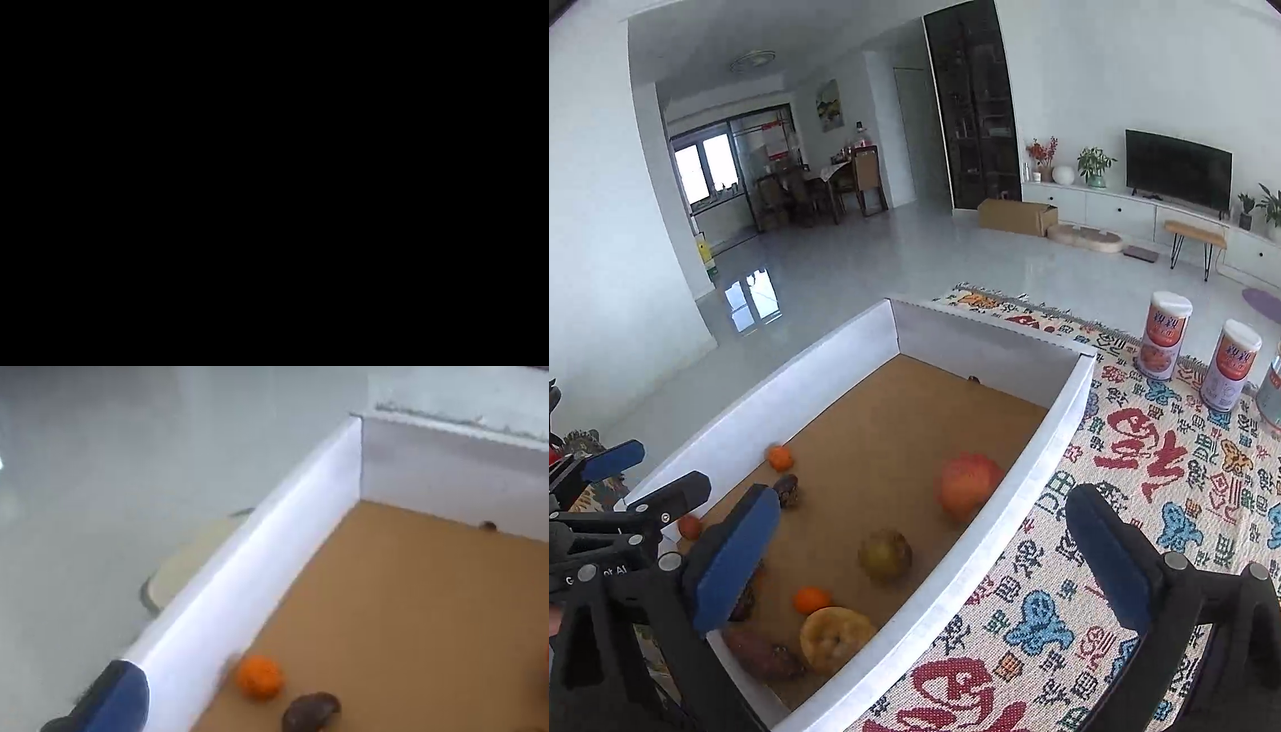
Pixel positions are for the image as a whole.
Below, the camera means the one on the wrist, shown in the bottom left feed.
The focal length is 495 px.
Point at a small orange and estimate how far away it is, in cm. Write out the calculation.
Position in the image: (260, 678)
Endpoints: (239, 659), (279, 698)
Size in pixels = √((279 − 239)² + (698 − 659)²) = 56 px
Real size ≈ 4.0 cm
Depth = focal length × real size / size in pixels = 495 × 4.0 / 56 = 35.4 cm
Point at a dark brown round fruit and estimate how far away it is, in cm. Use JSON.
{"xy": [311, 717], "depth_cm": 30.2}
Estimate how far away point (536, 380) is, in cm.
230.2
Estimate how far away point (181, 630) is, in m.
0.281
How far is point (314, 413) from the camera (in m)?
2.026
